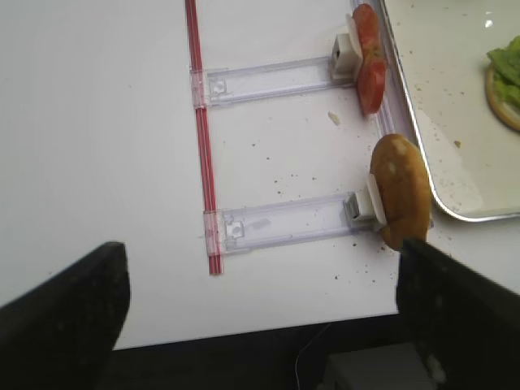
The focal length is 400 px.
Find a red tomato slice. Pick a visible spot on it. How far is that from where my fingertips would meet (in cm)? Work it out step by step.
Where the fingertips would meet: at (264, 267), depth ≈ 12.1 cm
Red tomato slice: at (370, 77), depth ≈ 32.8 cm
Forward = object depth - fingertip depth = 32.8 - 12.1 = 20.7 cm
Right of the fingertips ≈ 8.9 cm
Down from the fingertips ≈ -10.8 cm
Straight-line distance = √(forward² + right² + down²) = √(20.7² + 8.9² + (-10.8)²) = 25.0 cm
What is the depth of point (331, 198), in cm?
34.7
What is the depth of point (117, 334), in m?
0.10
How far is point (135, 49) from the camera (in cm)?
40.0
